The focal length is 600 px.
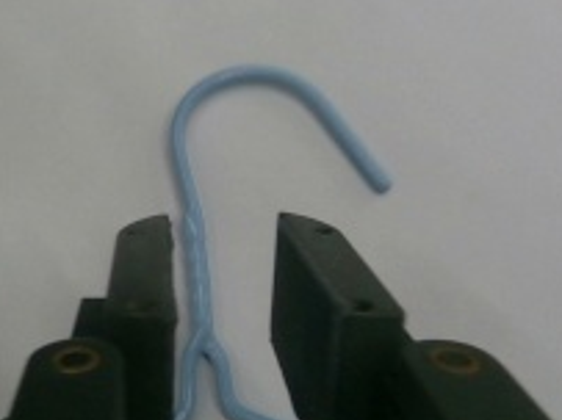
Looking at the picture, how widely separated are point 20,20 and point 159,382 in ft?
0.506

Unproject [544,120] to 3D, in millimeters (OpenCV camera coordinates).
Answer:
(76, -26, 196)

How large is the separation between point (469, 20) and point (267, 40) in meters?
0.065

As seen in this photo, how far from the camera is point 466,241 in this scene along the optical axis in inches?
6.98

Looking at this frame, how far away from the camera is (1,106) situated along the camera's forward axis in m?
0.171

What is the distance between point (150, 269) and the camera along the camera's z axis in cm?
8.2

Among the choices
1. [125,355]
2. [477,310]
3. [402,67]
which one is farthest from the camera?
[402,67]

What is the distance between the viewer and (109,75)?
0.180 metres

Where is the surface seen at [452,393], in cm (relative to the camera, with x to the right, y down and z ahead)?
(1.8, 2.0, 6.8)

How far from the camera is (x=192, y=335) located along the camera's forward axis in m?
0.155

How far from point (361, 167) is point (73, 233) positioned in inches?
3.31

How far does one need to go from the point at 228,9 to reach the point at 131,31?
1.26 inches

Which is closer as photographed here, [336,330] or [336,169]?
[336,330]

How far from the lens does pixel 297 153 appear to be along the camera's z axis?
18.0cm

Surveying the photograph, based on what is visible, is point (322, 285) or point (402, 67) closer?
point (322, 285)

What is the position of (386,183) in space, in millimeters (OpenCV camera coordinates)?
(29, -7, 180)

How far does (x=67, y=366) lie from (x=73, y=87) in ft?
0.428

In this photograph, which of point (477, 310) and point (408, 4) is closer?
point (477, 310)

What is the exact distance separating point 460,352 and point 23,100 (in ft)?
0.482

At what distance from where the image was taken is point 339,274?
0.274 ft

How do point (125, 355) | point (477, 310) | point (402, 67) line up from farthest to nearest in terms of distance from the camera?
point (402, 67) → point (477, 310) → point (125, 355)

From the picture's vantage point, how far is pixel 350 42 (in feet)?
0.647

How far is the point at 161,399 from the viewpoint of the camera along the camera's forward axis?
72mm
